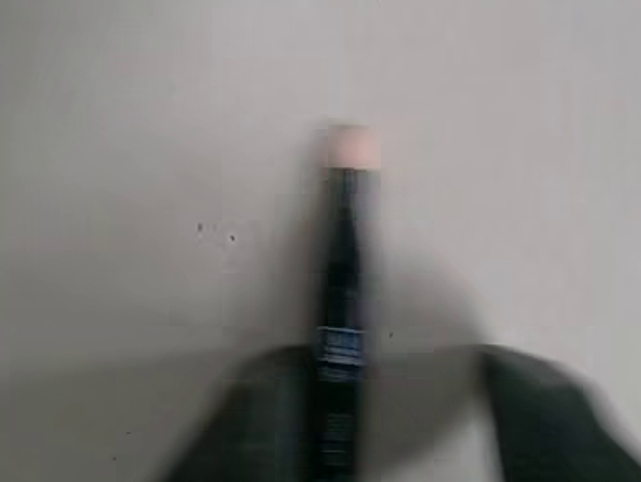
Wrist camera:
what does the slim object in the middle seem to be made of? probably plastic
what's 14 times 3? it's 42
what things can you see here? there's a dark, slim pen-like object with a pale pinkish tip, two dark gripper fingers and a plain light surface with a few tiny specks.
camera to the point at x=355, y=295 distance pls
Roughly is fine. The point at x=355, y=295 sits about 10 centimetres away.
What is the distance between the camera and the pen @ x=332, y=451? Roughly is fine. It's 9 centimetres away.
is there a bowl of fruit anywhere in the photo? no, there's no bowl of fruit in view.
